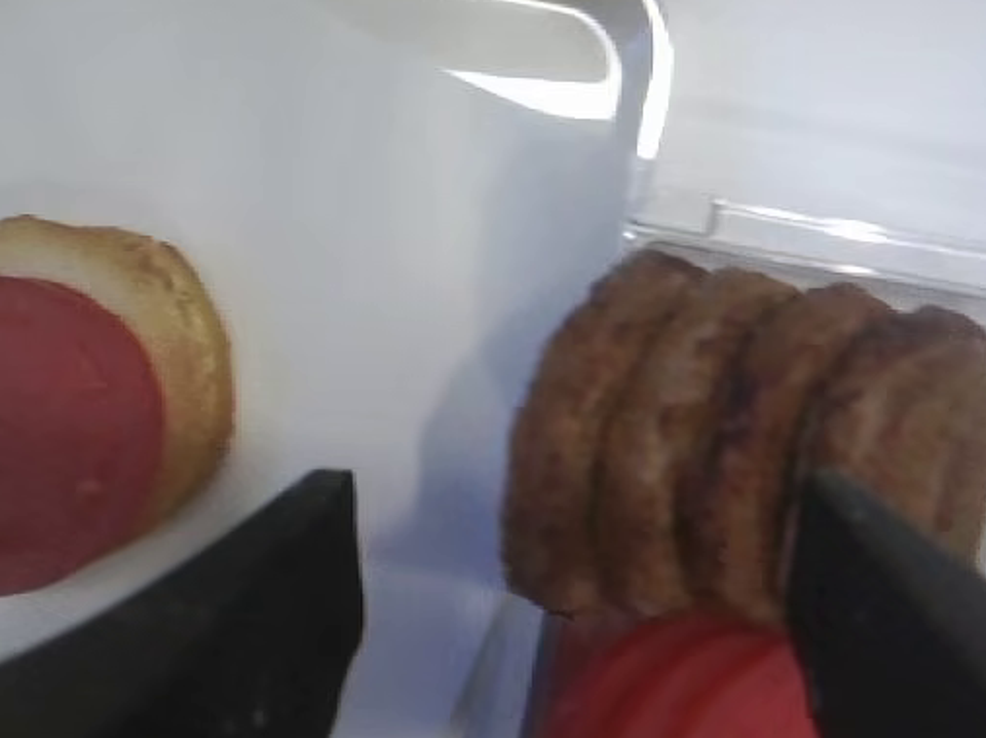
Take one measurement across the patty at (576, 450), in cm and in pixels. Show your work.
True size: about 7.9 cm
Opposite edges: (530, 598), (640, 252)
Apparent size = sqrt((640 - 530)^2 + (598 - 252)^2) = 363 px
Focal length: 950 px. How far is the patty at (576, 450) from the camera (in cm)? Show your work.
Depth = focal length * true size / apparent size = 950 * 7.9 / 363 = 20.7 cm
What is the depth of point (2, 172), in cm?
26.6
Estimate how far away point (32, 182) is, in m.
0.27
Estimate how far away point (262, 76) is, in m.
0.27
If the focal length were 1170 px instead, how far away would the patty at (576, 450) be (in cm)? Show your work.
Depth = focal length * true size / apparent size = 1170 * 7.9 / 363 = 25.5 cm
